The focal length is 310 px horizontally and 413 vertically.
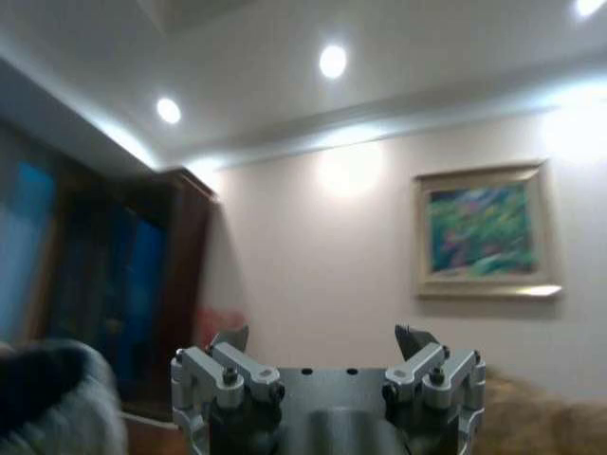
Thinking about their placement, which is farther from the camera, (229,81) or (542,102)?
(229,81)

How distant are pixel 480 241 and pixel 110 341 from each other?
276.3cm

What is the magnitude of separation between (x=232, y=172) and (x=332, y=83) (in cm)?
116.8

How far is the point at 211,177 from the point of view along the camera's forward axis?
120.96 inches

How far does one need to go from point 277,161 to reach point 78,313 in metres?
1.971

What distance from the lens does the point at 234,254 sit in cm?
270.0

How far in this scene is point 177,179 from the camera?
2568 mm

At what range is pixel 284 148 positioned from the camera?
2796mm

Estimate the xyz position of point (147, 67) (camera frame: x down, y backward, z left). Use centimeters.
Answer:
(-99.9, -245.0, 126.8)

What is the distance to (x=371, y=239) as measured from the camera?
226.7 centimetres

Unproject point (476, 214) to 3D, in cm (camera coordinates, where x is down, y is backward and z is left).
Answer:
(-9.6, -202.2, -112.8)

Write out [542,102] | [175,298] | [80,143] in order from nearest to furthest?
[542,102] → [175,298] → [80,143]

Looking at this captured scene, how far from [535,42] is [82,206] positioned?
3897 mm

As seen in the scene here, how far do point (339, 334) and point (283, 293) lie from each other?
1.691ft

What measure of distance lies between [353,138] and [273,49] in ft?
2.679

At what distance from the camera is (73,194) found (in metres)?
3.167

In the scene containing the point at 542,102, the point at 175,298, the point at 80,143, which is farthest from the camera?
the point at 80,143

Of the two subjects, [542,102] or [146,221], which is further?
[146,221]

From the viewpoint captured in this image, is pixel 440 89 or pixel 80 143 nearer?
pixel 440 89

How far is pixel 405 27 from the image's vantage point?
76.70 inches

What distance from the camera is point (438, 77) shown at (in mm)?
2219

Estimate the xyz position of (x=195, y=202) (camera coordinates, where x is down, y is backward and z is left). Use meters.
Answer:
(-0.208, -2.706, 0.968)

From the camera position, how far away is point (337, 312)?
222.1 cm
